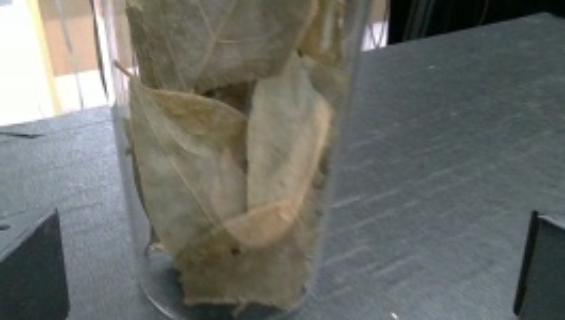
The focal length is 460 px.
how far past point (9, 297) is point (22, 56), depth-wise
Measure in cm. Something like 212.8 centimeters.
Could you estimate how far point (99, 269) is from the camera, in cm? I'd estimate 16.5 centimeters.
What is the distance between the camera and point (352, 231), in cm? I'd say 18.6 centimeters.
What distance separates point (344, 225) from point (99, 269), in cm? About 9.7 centimeters apart.
